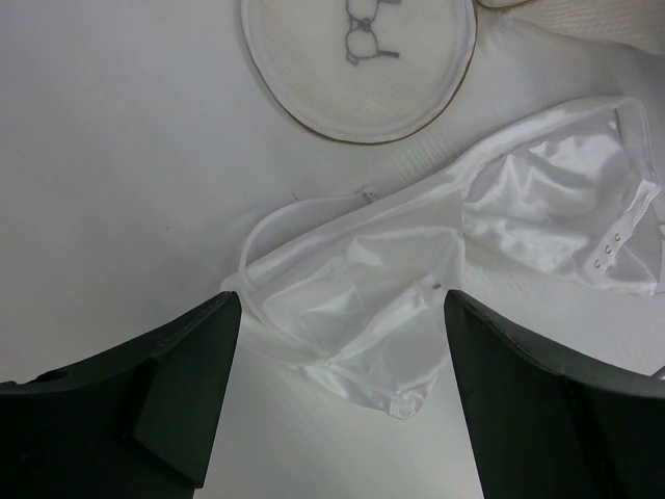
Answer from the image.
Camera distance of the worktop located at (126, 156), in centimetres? 26.0 centimetres.
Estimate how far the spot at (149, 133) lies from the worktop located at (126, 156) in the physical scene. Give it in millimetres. It's about 21 millimetres.
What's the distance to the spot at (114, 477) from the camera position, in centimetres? Maybe 7.3 centimetres.
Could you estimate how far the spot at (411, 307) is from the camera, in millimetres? The spot at (411, 307) sits about 262 millimetres away.
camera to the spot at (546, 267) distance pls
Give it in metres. I'd estimate 0.258 metres.
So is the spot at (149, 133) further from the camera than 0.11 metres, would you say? yes
